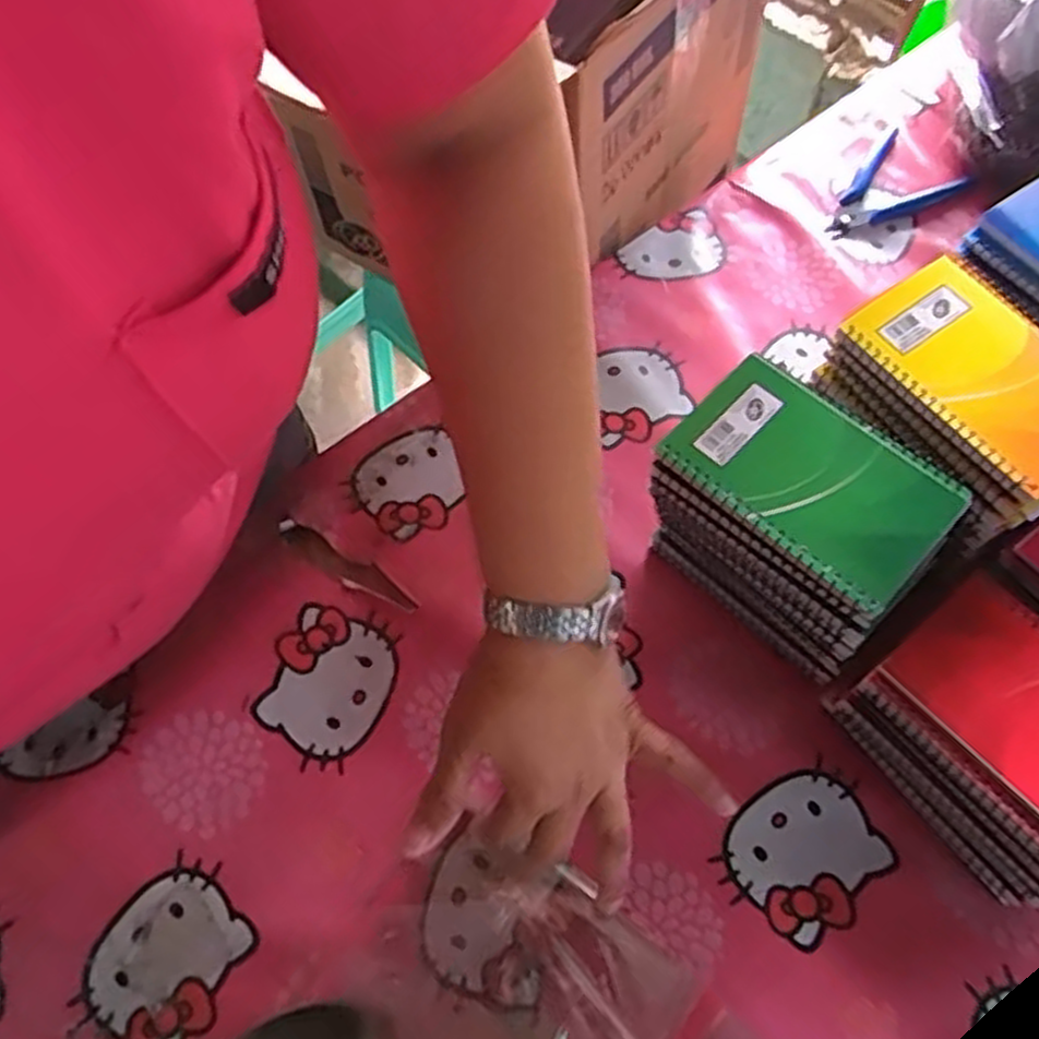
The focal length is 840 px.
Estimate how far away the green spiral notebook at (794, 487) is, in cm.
41.5
